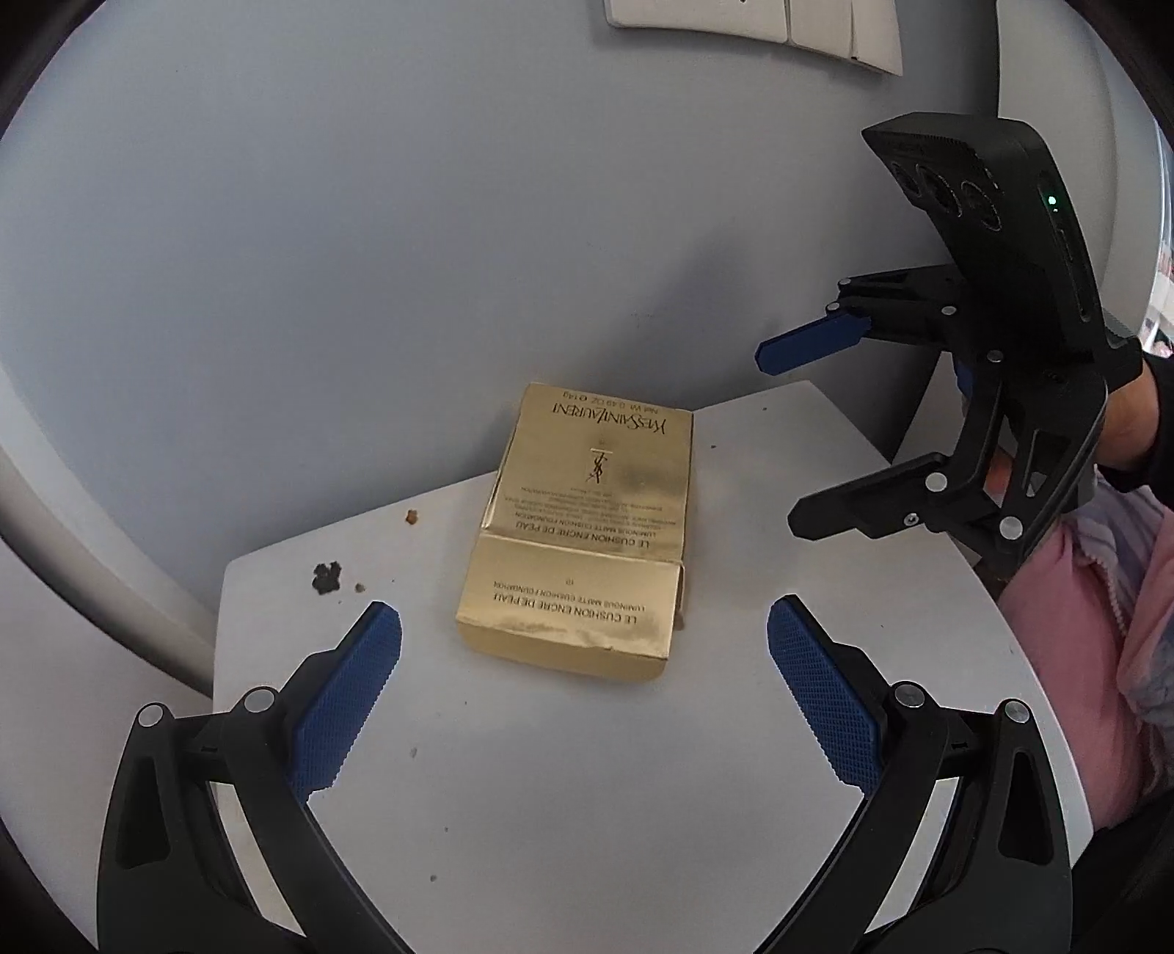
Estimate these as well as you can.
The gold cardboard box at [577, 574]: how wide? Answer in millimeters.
roughly 76 mm
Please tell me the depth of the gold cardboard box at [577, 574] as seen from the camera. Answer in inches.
roughly 6.3 in
